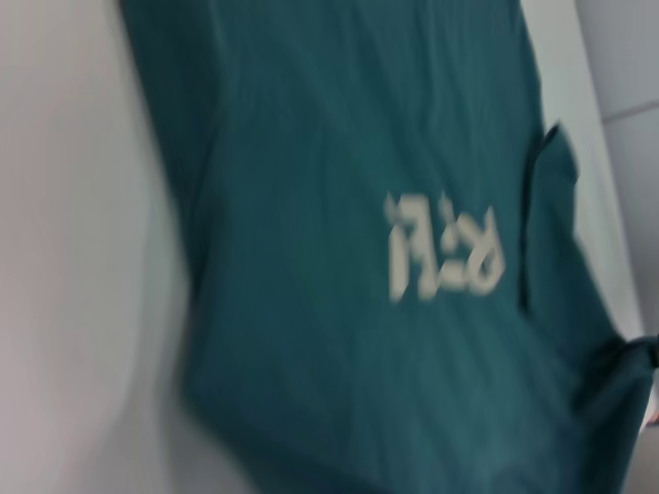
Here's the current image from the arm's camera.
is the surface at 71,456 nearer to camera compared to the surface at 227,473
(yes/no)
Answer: yes
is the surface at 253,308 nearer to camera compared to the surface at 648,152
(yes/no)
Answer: yes
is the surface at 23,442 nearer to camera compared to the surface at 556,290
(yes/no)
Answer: yes
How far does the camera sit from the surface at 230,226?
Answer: 22.7 cm
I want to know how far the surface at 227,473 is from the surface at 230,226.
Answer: 8.6 cm
